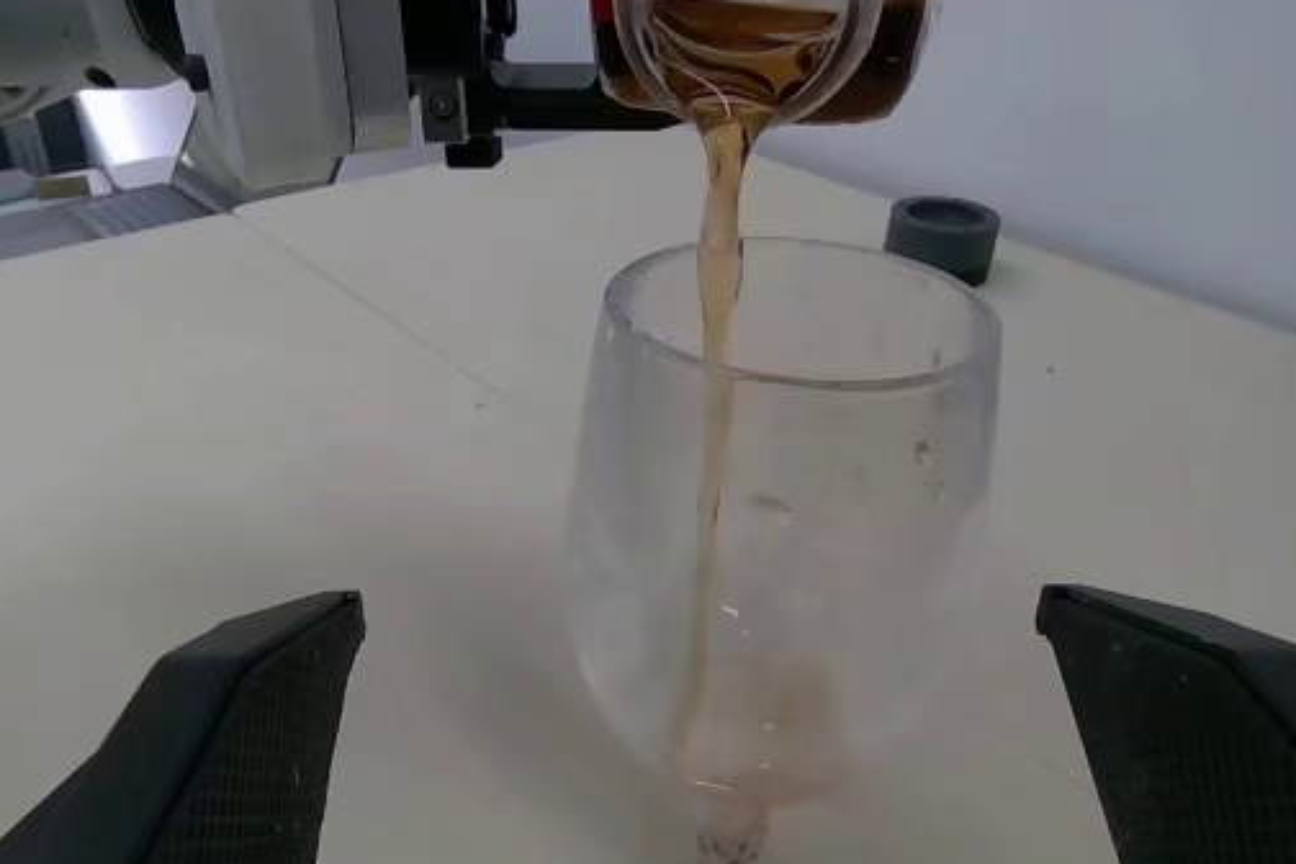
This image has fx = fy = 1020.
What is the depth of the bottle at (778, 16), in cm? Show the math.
Real size ≈ 6.0 cm
Edge pixels: (592, 16), (934, 16)
Size in pixels = 934 − 592 = 342 px
Depth = focal length × real size ÷ size in pixels = 1020 × 6.0 ÷ 342 = 17.9 cm
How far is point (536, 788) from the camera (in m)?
0.29
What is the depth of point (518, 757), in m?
0.30
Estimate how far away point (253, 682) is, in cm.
7.5
